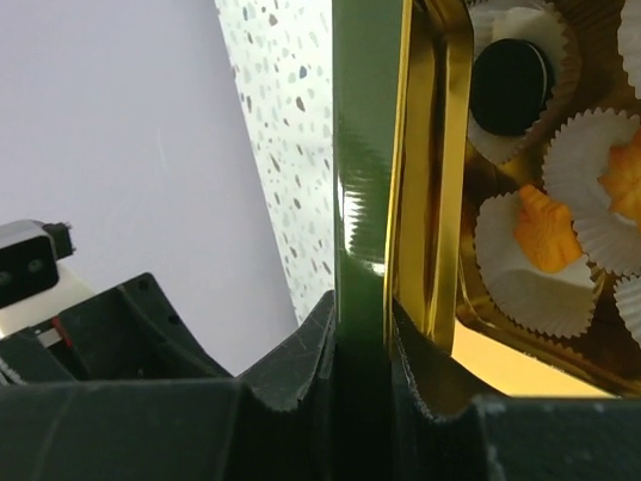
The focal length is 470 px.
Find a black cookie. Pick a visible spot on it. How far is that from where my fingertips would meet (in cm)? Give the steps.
Where the fingertips would meet: pixel (363, 303), depth: about 14.9 cm
Black cookie: pixel (513, 78), depth: about 22.6 cm
Forward = object depth - fingertip depth = 22.6 - 14.9 = 7.7 cm
Right of the fingertips: about 7.2 cm
Down from the fingertips: about -10.0 cm
Straight-line distance = sqrt(forward^2 + right^2 + down^2) = sqrt(7.7^2 + 7.2^2 + (-10.0)^2) = 14.5 cm
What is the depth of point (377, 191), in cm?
9.2
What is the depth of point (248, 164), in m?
0.75
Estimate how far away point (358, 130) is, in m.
0.09
